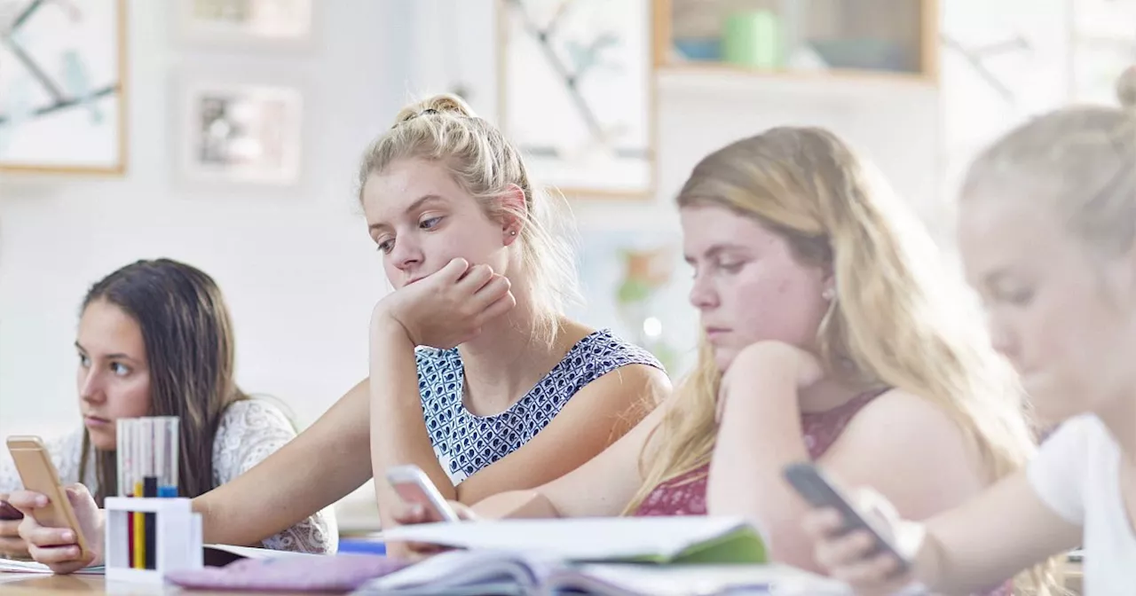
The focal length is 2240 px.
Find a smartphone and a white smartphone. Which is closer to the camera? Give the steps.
Smartphone: at (840, 503), depth ≈ 187.7 cm
White smartphone: at (419, 490), depth ≈ 215.7 cm
Compare the depths: 187.7 < 215.7
Answer: smartphone
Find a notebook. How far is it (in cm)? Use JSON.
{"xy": [601, 539], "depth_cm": 197.0}
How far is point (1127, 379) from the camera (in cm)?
197.3
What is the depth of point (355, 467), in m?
2.840
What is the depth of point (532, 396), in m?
2.755
